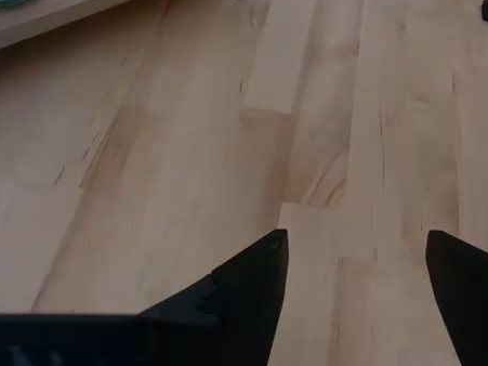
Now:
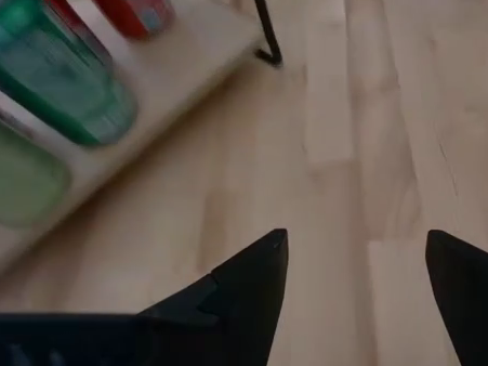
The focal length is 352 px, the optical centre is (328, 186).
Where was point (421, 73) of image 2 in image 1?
[383, 49]
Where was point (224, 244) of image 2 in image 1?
[124, 166]
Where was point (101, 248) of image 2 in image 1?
out of view
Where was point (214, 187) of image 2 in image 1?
[129, 103]
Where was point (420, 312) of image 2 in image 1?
[316, 282]
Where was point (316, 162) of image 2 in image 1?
[251, 107]
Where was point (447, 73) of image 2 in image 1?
[407, 57]
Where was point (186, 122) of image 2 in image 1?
[114, 23]
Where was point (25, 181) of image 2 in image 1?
out of view
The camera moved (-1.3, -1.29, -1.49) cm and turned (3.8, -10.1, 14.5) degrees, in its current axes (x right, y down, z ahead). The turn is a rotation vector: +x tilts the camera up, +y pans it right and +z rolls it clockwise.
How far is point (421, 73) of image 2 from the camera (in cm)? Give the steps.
Same point in image 1: (383, 49)
Lens distortion: small
Corrected for the turn = (383, 49) rotated by (-3.8, 10.1, -14.5) degrees = (412, 54)
Disparity in y = 54 - 73 = -19 px
Pixels from centre = 54 - 186 = -132 px
Depth = (focal length × move down - pixels from centre × move ahead) / disparity = (352 × (-1.29) - (-132) × (-1.49)) / (-19) = (-454.08 - 196.68) / (-19) = -650.76 / (-19) = 34.3 cm
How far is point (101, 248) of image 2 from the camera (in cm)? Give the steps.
Same point in image 1: out of view, so can't triangulate
Estimated depth ≈ 30.8 cm
